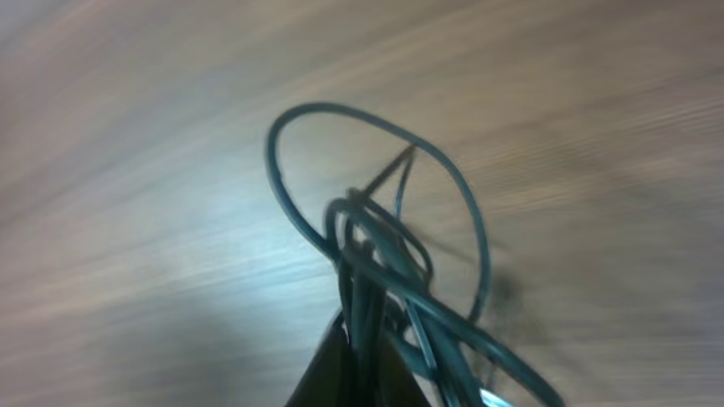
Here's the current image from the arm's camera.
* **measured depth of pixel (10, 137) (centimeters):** 50.8
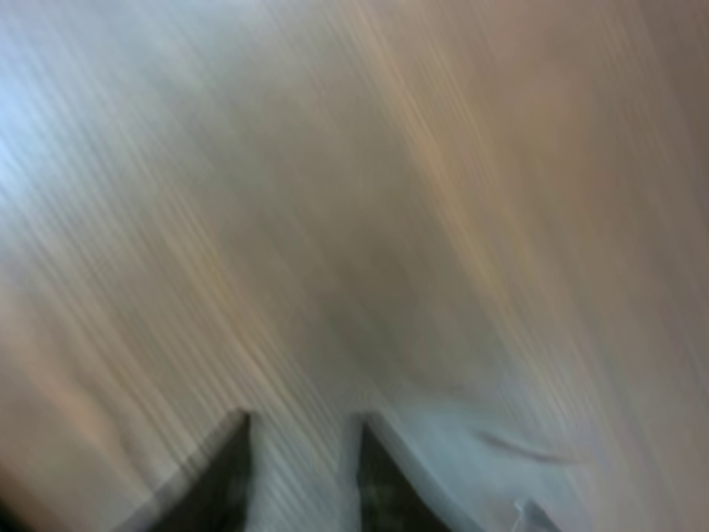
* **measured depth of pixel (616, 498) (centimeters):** 36.9
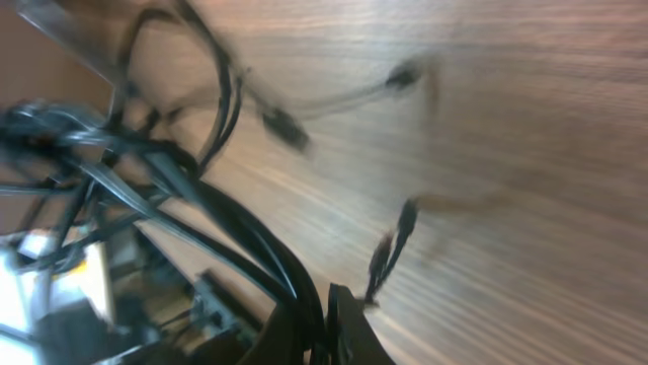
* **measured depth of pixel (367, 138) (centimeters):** 26.3
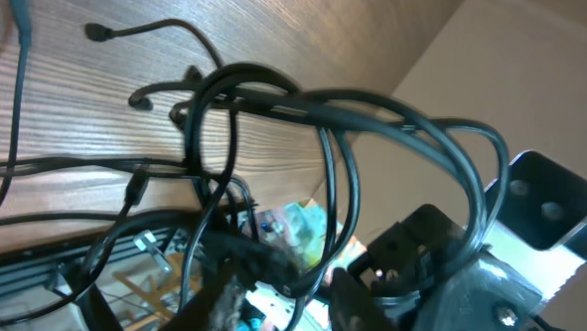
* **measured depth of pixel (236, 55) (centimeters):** 38.6
